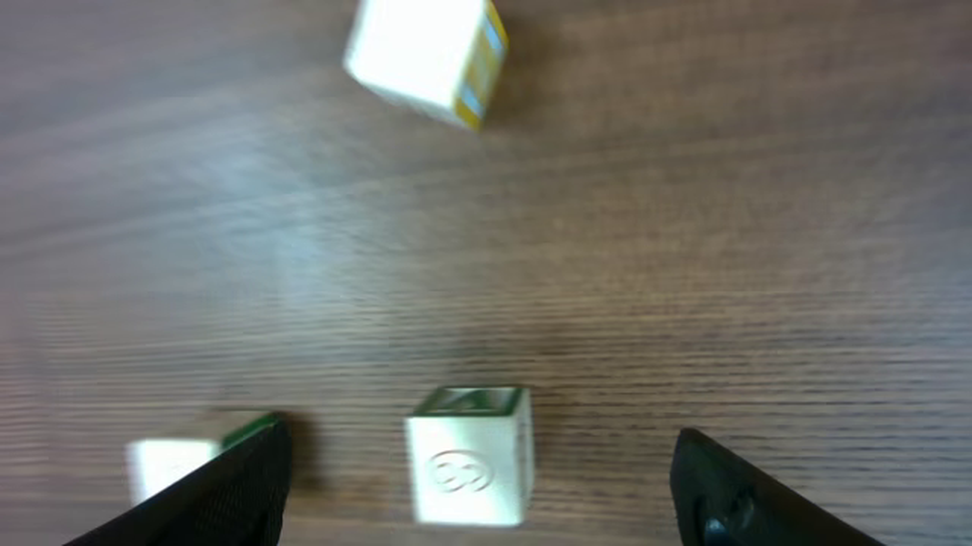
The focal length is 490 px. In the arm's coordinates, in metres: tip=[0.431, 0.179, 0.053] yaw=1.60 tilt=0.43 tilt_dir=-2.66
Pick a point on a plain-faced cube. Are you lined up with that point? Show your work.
Plain-faced cube: pixel (471, 423)
Where the gripper would land: (513, 386)
Gap right in the picture: about -0.008 m
Gap up in the picture: about -0.006 m
Picture right, in the arm's axes = (cos(yaw), sin(yaw)) = (cos(1.60), sin(1.60)) = (-0.029, 1.000)
Picture up, in the arm's axes = (-sin(yaw), cos(yaw)) = (-1.000, -0.029)
Move = gap right * picture right + gap up * picture up = -0.008 * (-0.029, 1.000) + (-0.006) * (-1.000, -0.029) = (0.006, -0.008) m
Target = tip + move = (0.431, 0.179) + (0.006, -0.008) = (0.437, 0.171) m
Length of the move = sqrt(0.006^2 + (-0.008)^2) = 0.010 m
Lined up (within 0.02 m)? 0.010 < 0.02, so yes
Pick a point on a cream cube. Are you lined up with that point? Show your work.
Cream cube: pixel (427, 44)
Where the gripper would land: (513, 386)
Gap right in the picture: about -0.021 m
Gap up in the picture: about 0.092 m
Picture right, in the arm's axes = (cos(yaw), sin(yaw)) = (cos(1.60), sin(1.60)) = (-0.029, 1.000)
Picture up, in the arm's axes = (-sin(yaw), cos(yaw)) = (-1.000, -0.029)
Move = gap right * picture right + gap up * picture up = -0.021 * (-0.029, 1.000) + 0.092 * (-1.000, -0.029) = (-0.091, -0.024) m
Target = tip + move = (0.431, 0.179) + (-0.091, -0.024) = (0.340, 0.155) m
Length of the move = sqrt((-0.091)^2 + (-0.024)^2) = 0.094 m
Lined up (within 0.02 m)? 0.094 >= 0.02, so no
